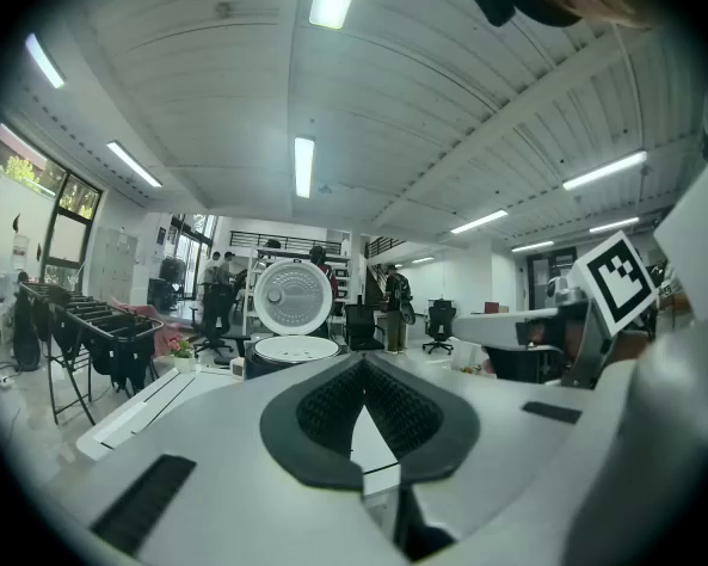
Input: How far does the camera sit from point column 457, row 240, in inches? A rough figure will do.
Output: 185 inches
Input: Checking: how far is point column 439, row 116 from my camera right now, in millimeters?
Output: 1259 millimeters
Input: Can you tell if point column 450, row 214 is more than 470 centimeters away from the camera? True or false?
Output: False
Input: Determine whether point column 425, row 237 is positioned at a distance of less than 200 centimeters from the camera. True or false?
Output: False
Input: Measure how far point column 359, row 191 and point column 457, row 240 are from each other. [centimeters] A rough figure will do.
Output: 349 centimeters
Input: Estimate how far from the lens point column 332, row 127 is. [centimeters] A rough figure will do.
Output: 154 centimeters
